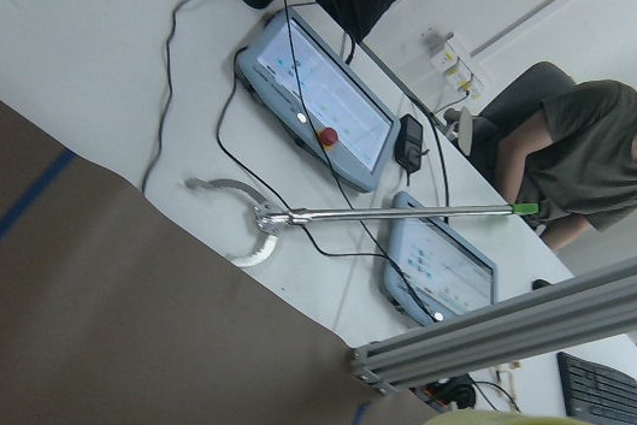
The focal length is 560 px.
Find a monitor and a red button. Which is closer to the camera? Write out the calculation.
Monitor: at (355, 128), depth ≈ 95.3 cm
Red button: at (329, 136), depth ≈ 86.2 cm
Depths: 86.2 < 95.3
Closer to the camera: red button
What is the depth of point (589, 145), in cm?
156.8
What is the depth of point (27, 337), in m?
0.413
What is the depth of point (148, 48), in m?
0.734
